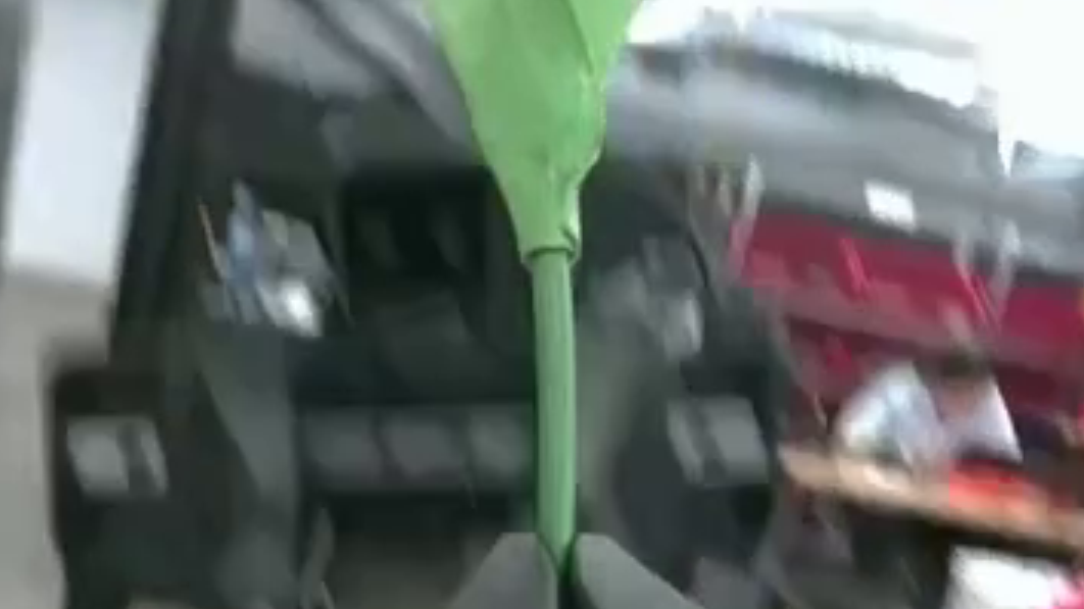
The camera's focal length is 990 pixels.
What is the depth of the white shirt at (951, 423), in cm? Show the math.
Actual span: about 54.6 cm
Edges: (851, 401), (1015, 438)
Span in the image = sqrt((1015 - 851)^2 + (438 - 401)^2) = 168 px
Depth = focal length * actual span / span in the image = 990 * 54.6 / 168 = 321.8 cm
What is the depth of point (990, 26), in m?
4.282
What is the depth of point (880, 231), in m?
4.457
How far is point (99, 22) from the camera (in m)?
4.598
